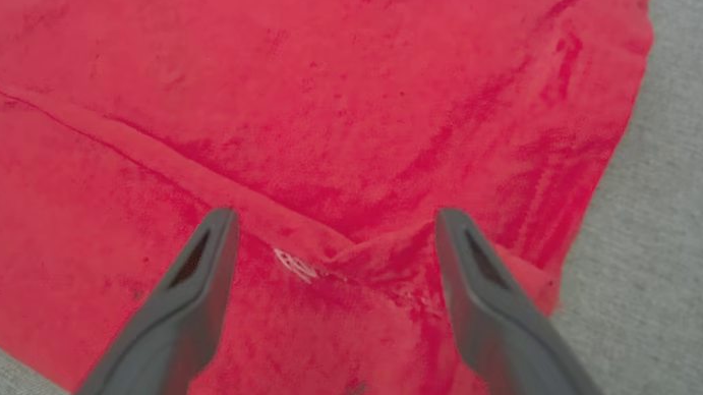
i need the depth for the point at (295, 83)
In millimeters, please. About 192 millimeters
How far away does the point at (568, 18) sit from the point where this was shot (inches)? About 7.5 inches
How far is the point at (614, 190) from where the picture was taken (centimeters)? About 17.5 centimeters
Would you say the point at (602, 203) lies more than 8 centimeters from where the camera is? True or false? True
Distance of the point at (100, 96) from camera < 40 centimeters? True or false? True
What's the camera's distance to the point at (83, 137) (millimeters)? About 179 millimeters
